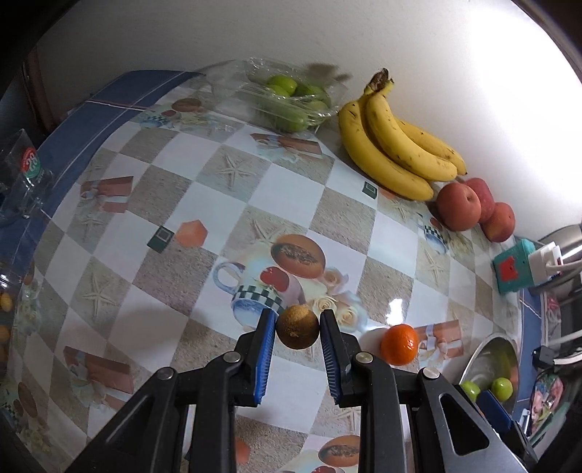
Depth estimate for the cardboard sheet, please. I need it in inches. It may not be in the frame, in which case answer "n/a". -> n/a
whats closer to the camera the small round brown rough-skinned fruit or the point at (188,309)
It may not be in the frame, in which case answer "n/a". -> small round brown rough-skinned fruit
Where in the image do you see a tablecloth-covered table, and how far from the camera (in inches)? It may not be in the frame, in which case answer "n/a". -> (204,204), 8.2 inches
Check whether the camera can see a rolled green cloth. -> no
